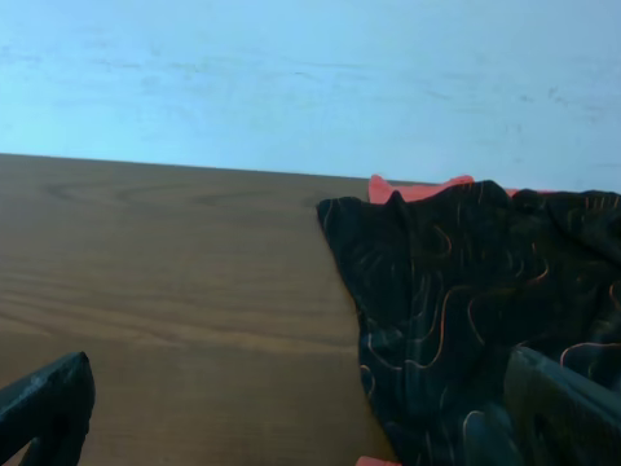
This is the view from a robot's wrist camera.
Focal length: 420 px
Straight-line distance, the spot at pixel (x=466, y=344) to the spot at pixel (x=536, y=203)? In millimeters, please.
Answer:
250 mm
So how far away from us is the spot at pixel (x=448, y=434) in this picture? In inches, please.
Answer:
10.1 in
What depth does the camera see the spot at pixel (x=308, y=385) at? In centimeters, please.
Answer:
29.8 cm
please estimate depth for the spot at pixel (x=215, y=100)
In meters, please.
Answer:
0.543 m
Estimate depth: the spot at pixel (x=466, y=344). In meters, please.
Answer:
0.326 m
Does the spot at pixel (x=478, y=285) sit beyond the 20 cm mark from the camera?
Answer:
yes
